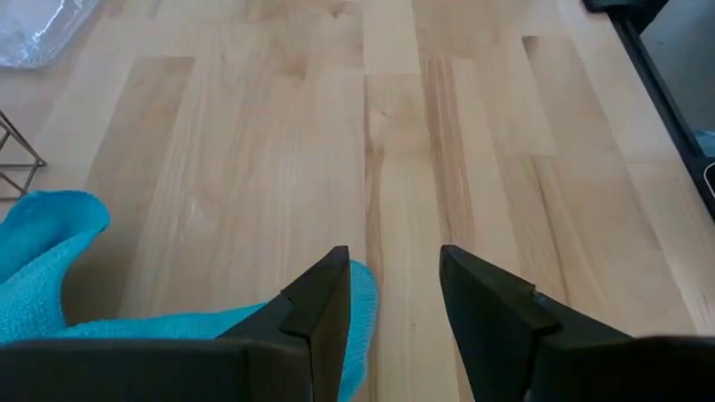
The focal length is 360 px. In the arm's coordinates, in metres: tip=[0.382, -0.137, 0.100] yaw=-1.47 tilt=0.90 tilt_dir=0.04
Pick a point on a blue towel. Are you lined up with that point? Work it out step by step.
Blue towel: pixel (56, 221)
Going straight down, the gripper lands at: (368, 335)
Offset right in the image ≈ -0.174 m
Offset up in the image ≈ 0.057 m
Image right, in the arm's axes = (cos(yaw), sin(yaw)) = (cos(-1.47), sin(-1.47)) = (0.101, -0.995)
Image up, in the arm's axes = (-sin(yaw), cos(yaw)) = (0.995, 0.101)
Move = offset right × image right + offset up × image up = -0.174 × (0.101, -0.995) + 0.057 × (0.995, 0.101) = (0.039, 0.179) m
Goal = tip + move = (0.382, -0.137) + (0.039, 0.179) = (0.421, 0.042) m
Length of the move = √(0.039² + 0.179²) = 0.183 m
Lined up (within 0.02 m)? 0.183 ≥ 0.02, so no
